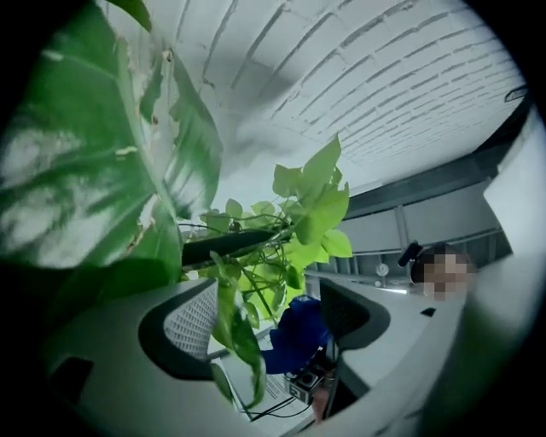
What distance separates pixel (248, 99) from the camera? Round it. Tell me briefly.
Estimated at 24 cm.
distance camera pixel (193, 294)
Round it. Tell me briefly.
7 cm.
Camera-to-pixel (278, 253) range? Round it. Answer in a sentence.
Pixel (278, 253) sits about 54 cm away.
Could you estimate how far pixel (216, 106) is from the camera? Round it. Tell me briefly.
Maybe 24 cm.
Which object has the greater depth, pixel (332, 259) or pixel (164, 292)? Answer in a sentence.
Pixel (332, 259) lies farther out.
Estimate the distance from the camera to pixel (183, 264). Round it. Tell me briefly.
About 29 cm from the camera.
